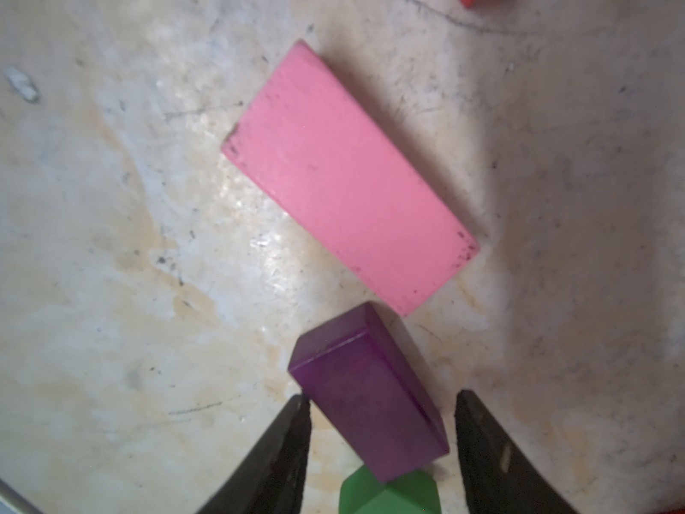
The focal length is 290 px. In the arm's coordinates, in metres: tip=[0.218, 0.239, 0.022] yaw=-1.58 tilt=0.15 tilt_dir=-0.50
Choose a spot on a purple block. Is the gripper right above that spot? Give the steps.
Purple block: pixel (356, 378)
Spot straight below the gripper: (379, 415)
Error right in the picture ≈ -0.007 m
Error up in the picture ≈ 0.015 m
Picture right, in the arm's axes = (cos(yaw), sin(yaw)) = (cos(-1.58), sin(-1.58)) = (-0.009, -1.000)
Picture up, in the arm's axes = (-sin(yaw), cos(yaw)) = (1.000, -0.009)
Move = error right · picture right + error up · picture up = -0.007 · (-0.009, -1.000) + 0.015 · (1.000, -0.009) = (0.015, 0.007) m
Goal = tip + move = (0.218, 0.239) + (0.015, 0.007) = (0.233, 0.246) m
Length of the move = √(0.015² + 0.007²) = 0.017 m
Lined up (within 0.02 m)? 0.017 < 0.02, so yes
